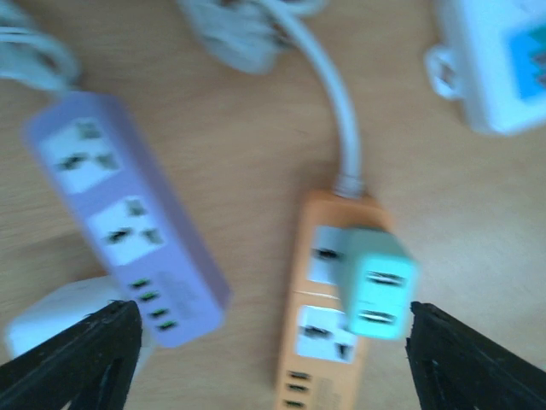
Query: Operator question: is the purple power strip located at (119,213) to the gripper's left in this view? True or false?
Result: True.
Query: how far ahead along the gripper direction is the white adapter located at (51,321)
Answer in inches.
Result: Looking down the gripper's axis, the fingertips are behind the white adapter located at (51,321) by 2.5in.
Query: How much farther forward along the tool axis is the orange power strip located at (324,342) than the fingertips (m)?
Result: For the fingertips to be even with the orange power strip located at (324,342), the arm must advance 0.072m.
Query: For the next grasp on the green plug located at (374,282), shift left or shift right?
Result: Relative to the end effector, the green plug located at (374,282) falls on the right.
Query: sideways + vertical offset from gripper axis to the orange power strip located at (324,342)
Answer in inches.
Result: The alignment correction needed for the orange power strip located at (324,342) in gripper coordinates is 1.2in right and 3.5in down.
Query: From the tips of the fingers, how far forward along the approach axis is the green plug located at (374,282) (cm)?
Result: Only counting the approach direction, the green plug located at (374,282) is forward of the fingertip plane by 4.2cm.
